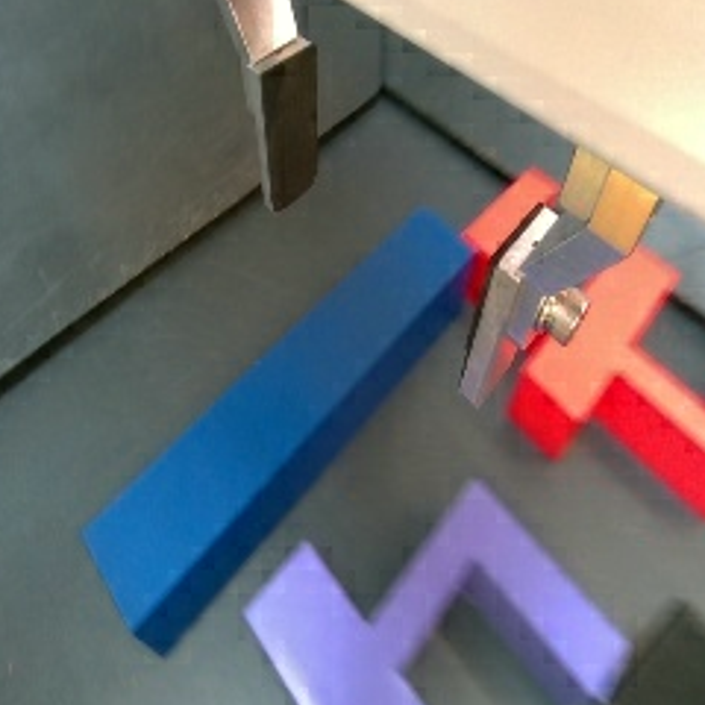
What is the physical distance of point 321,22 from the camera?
11.80 inches

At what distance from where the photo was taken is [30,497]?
0.691 feet

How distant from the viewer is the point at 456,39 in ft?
0.231

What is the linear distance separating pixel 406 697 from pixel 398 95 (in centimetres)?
31.8

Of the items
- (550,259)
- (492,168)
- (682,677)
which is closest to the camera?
(550,259)

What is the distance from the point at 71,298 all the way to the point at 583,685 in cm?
27.0

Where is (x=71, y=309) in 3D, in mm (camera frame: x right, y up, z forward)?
(-152, 17, 246)

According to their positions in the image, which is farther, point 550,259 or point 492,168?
point 492,168

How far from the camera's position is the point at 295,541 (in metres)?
0.205

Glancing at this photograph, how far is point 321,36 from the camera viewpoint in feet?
0.995

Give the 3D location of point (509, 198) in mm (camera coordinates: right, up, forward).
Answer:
(92, 67, 270)

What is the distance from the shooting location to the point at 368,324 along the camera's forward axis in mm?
216

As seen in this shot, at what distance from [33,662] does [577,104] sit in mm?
230

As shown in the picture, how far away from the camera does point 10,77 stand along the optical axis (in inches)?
8.91

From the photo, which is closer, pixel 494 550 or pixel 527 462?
pixel 494 550

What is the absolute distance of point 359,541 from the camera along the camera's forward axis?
0.677 feet

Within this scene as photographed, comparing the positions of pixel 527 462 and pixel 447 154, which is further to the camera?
pixel 447 154

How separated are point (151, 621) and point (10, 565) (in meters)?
0.086

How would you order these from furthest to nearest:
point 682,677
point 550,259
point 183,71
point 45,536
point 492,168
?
point 492,168 → point 183,71 → point 45,536 → point 682,677 → point 550,259

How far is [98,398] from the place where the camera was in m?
0.237

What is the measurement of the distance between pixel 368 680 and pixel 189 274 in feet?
0.659

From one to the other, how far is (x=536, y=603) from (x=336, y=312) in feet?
0.404

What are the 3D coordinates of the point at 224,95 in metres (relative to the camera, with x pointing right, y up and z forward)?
(-0.080, 0.121, 0.288)
